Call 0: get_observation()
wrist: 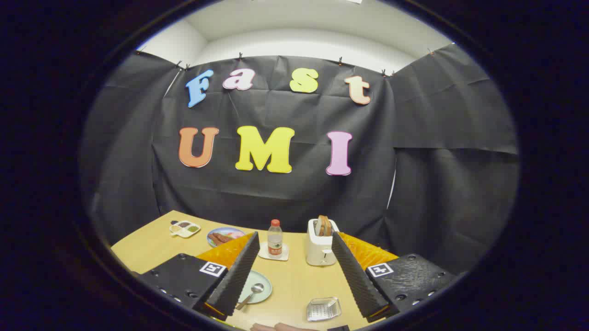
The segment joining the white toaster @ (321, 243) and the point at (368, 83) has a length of 125.0 centimeters.
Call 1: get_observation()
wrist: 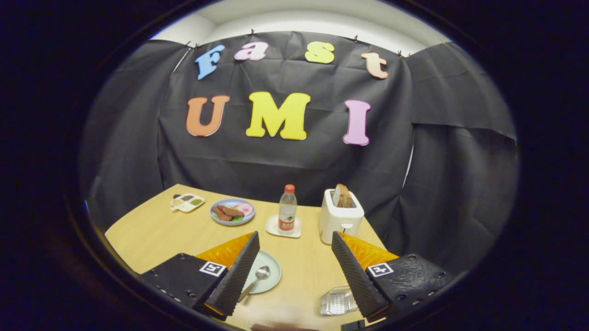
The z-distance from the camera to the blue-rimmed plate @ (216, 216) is 51.7 centimeters.
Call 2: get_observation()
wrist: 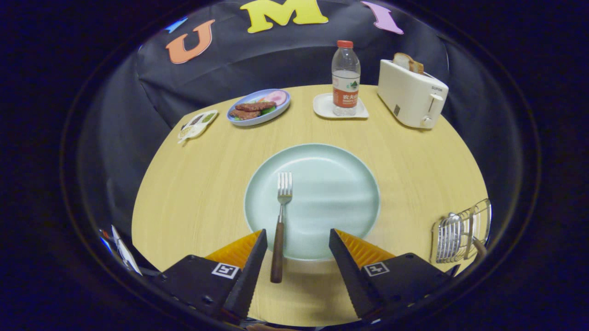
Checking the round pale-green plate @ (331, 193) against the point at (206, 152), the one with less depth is the round pale-green plate @ (331, 193).
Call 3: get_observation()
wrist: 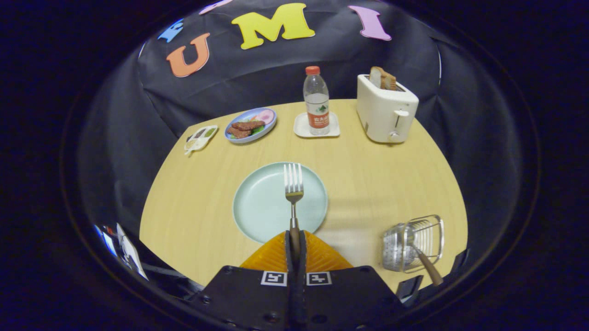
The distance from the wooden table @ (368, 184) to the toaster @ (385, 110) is 20.0 centimeters.
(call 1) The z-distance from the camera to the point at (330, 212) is 43.7 centimeters.
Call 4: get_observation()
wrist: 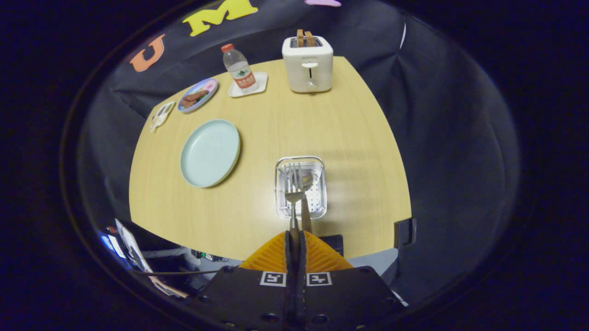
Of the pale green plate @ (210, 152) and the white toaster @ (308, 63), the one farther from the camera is the pale green plate.
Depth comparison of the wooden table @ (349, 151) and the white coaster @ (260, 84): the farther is the white coaster.
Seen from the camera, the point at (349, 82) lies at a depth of 39.4 centimeters.
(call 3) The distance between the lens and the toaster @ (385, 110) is 27.0 centimeters.
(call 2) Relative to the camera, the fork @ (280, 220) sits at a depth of 19.7 centimeters.
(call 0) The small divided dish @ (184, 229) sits 54.7 centimeters from the camera.
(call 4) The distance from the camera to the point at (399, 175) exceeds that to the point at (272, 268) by 21.7 centimeters.
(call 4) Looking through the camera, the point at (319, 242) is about 11.1 centimeters away.
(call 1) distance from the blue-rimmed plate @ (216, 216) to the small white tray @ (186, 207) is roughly 19.0 centimeters
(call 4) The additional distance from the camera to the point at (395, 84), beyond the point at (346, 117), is 20.0 centimeters.
